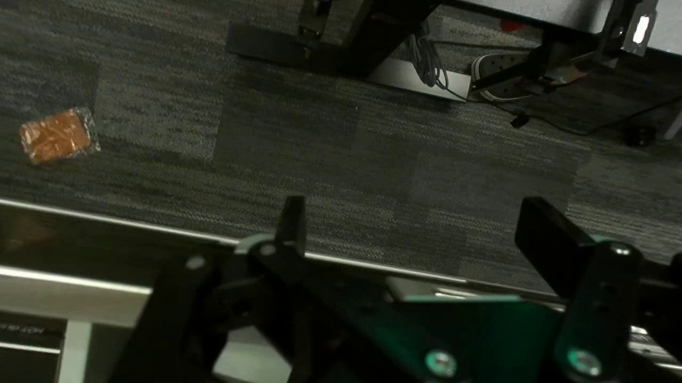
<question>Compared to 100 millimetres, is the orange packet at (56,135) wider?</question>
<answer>yes</answer>
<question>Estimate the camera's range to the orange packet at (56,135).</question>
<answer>The orange packet at (56,135) appears at a camera distance of 1113 millimetres.</answer>
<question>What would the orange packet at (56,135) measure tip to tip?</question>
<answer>From one end to the other, the orange packet at (56,135) is roughly 203 millimetres.</answer>
